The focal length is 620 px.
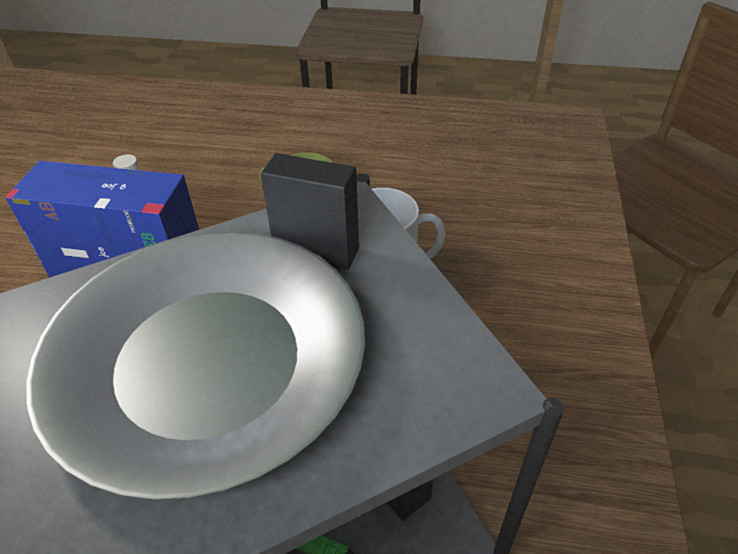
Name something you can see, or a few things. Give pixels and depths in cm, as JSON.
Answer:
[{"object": "box", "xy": [314, 206], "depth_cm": 43.2}, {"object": "plate", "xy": [196, 365], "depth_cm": 40.5}]

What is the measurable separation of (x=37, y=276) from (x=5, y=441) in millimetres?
518

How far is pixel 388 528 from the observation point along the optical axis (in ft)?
1.870

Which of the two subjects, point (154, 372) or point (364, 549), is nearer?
point (154, 372)

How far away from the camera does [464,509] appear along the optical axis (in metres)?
0.581

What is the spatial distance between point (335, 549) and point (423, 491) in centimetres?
9.3

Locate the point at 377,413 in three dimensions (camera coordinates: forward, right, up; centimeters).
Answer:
(38.2, 0.5, -8.4)

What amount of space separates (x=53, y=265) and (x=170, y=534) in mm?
433

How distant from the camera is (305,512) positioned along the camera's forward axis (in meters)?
0.339

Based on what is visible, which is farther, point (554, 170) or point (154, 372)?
point (554, 170)

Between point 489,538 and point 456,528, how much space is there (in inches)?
1.21

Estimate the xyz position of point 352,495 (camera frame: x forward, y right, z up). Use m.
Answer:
(0.346, -0.009, -0.122)

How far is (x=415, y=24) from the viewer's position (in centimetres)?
242.5

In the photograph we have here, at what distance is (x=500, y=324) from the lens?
0.757m

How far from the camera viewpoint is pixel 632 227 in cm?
158.4

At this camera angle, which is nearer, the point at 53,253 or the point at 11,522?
the point at 11,522

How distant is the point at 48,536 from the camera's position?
33.2cm

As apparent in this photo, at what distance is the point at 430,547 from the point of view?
557mm
